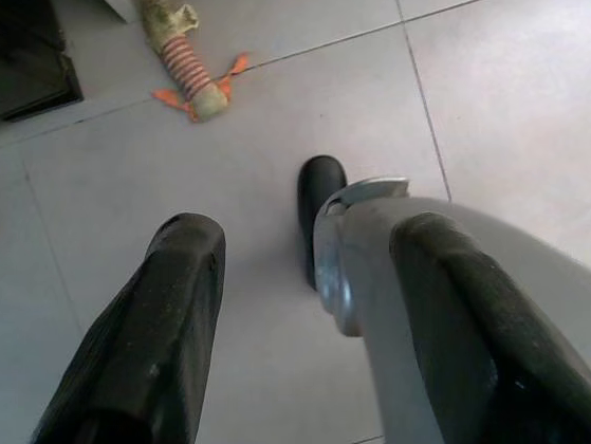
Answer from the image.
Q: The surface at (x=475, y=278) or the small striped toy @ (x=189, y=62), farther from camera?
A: The small striped toy @ (x=189, y=62) is the more distant one.
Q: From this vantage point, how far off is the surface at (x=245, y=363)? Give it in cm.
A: Roughly 62.7 centimetres.
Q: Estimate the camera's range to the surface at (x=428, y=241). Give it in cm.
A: The surface at (x=428, y=241) sits about 8.6 centimetres away.
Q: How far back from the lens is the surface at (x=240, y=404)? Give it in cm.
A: That's 63.4 centimetres.
